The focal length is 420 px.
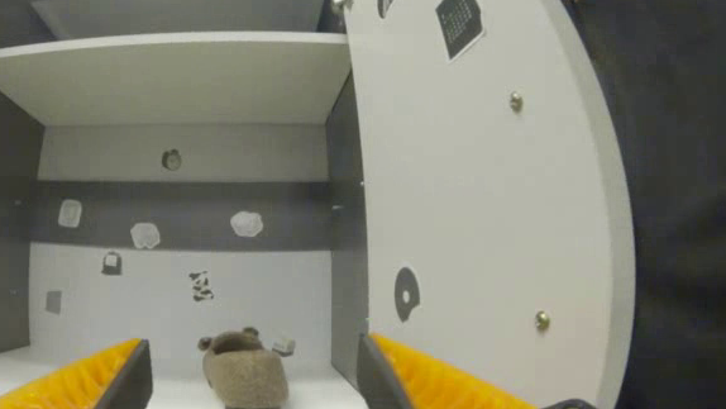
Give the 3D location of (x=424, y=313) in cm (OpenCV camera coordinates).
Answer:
(4.2, 7.8, 25.1)

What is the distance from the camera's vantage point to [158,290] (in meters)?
0.556

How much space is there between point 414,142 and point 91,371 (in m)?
0.235

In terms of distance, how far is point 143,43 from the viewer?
369 millimetres

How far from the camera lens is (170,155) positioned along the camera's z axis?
60.4cm

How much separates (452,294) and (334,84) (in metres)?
0.399

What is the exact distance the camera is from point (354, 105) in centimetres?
45.8

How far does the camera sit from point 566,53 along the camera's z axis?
5.12 inches

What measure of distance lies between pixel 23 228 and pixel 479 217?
2.167 ft

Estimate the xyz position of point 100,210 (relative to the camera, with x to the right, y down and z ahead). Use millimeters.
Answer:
(-420, 18, 554)

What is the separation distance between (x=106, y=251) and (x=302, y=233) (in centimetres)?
32.1

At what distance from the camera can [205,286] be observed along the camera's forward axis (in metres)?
0.576

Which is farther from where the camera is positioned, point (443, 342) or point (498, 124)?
point (443, 342)

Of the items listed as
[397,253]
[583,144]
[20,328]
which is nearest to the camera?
[583,144]

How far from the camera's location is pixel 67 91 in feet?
1.448

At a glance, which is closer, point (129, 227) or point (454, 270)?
point (454, 270)

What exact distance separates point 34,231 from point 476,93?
0.688m

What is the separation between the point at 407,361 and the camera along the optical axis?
134 mm

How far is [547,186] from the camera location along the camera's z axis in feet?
0.493

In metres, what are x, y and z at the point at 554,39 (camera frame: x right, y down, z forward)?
(0.079, -0.068, 0.134)

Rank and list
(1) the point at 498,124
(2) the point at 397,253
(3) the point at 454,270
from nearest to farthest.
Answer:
1. (1) the point at 498,124
2. (3) the point at 454,270
3. (2) the point at 397,253

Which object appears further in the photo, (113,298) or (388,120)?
(113,298)

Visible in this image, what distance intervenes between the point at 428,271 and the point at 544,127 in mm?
134
